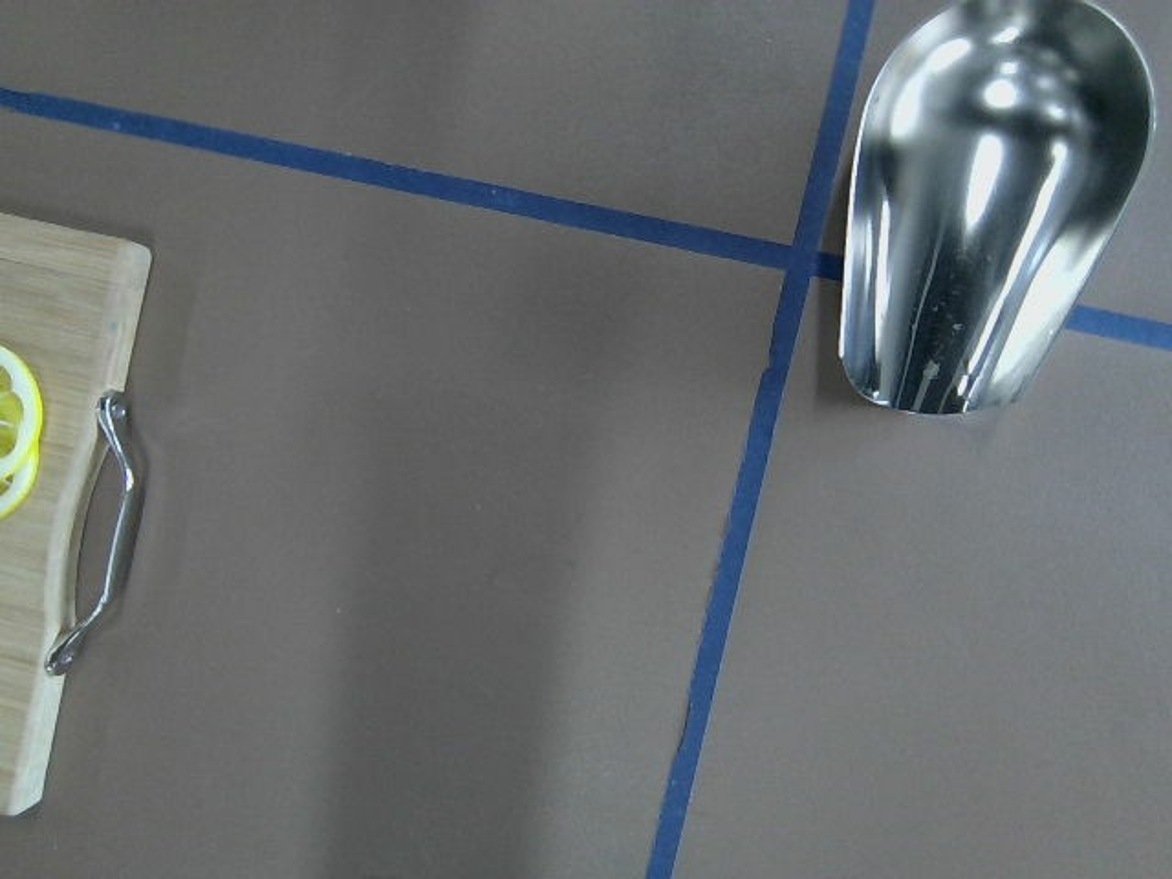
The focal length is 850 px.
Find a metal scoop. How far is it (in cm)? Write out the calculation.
Position in the image: (987, 184)
Endpoints: (848, 194), (1118, 216)
Size in the image = sqrt((1118 - 848)**2 + (216 - 194)**2) = 271 px
Real size ~ 9.2 cm
Distance = focal length * real size / size in the image = 850 * 9.2 / 271 = 28.9 cm
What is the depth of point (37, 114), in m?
0.353
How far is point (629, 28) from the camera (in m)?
0.335
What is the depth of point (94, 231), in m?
0.352
